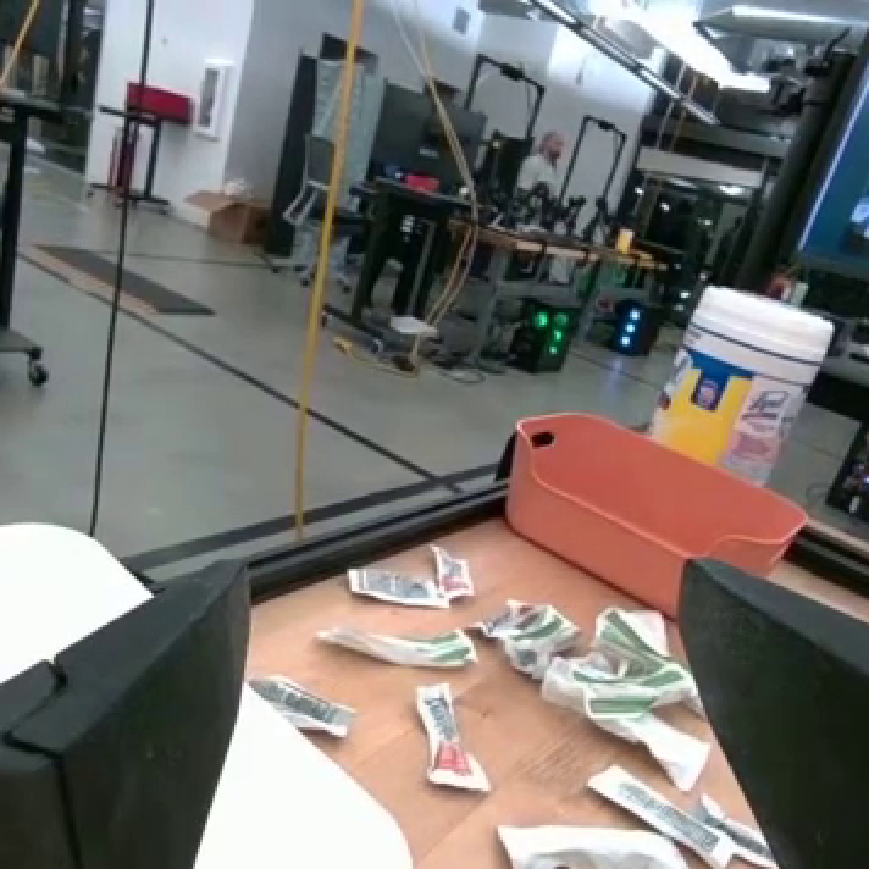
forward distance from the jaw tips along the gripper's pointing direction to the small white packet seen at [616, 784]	18 cm
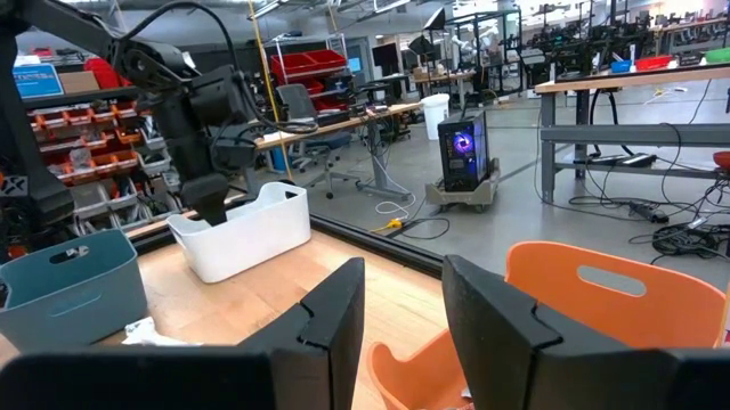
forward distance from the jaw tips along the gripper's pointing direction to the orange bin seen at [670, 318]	11 cm
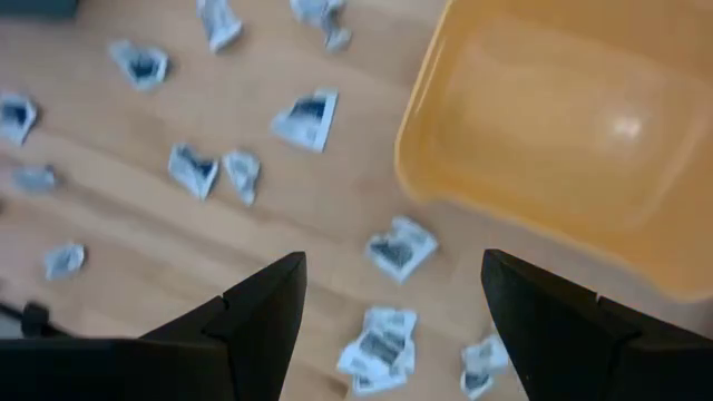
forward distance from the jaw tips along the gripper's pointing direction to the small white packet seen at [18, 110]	27 cm
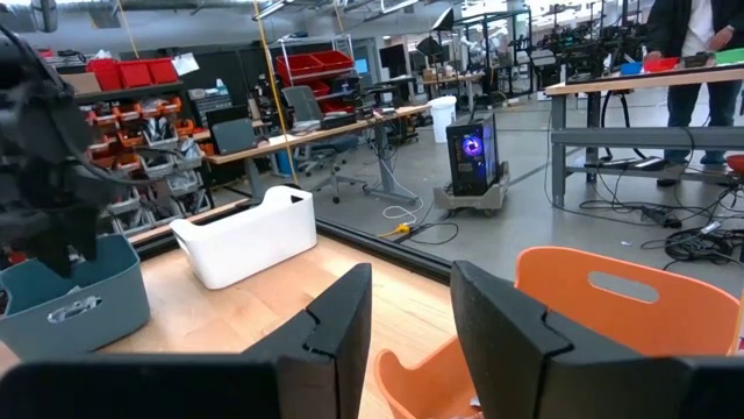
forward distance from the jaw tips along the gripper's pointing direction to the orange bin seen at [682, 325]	11 cm
